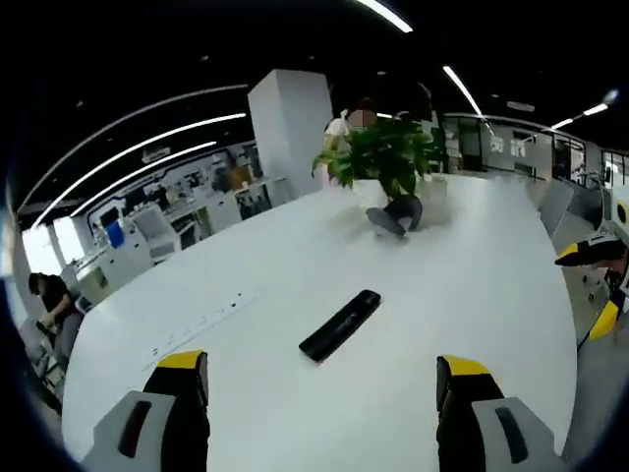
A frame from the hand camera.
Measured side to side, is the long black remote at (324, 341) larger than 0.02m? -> Yep
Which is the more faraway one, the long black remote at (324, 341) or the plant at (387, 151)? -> The plant is more distant.
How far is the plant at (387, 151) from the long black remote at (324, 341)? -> Straight line: 48.7cm.
